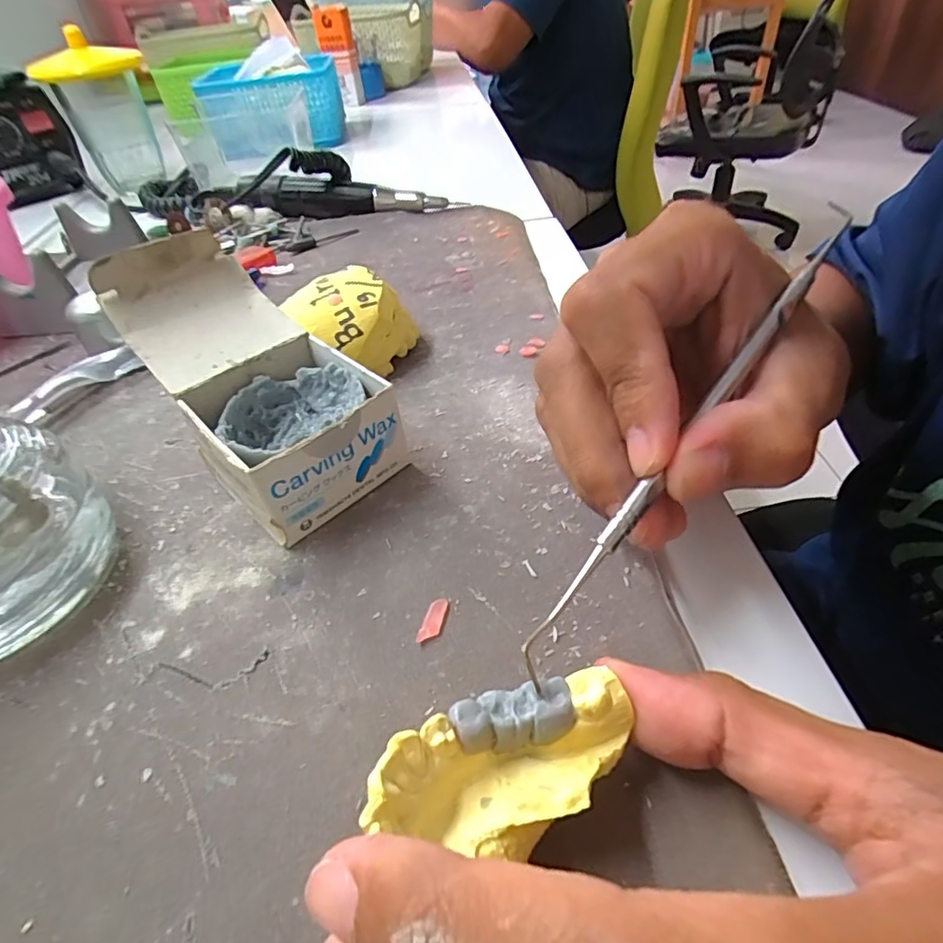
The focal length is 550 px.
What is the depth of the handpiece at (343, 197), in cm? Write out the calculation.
Opposite edges: (263, 183), (470, 205)
Physical size ≈ 15.1 cm
Apparent size = √((470 − 263)² + (205 − 183)²) = 208 px
Distance = focal length × physical size ÷ apparent size = 550 × 15.1 ÷ 208 = 39.9 cm
